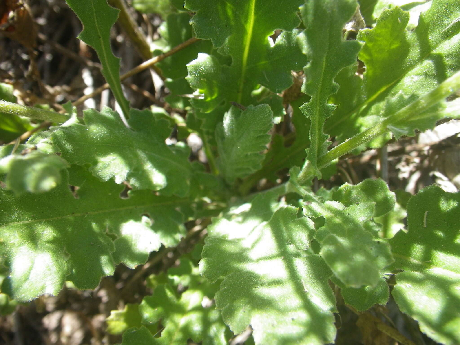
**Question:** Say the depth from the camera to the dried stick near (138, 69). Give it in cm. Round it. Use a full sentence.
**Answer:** Along the camera's viewing axis, the dried stick near (138, 69) is 21 cm out.

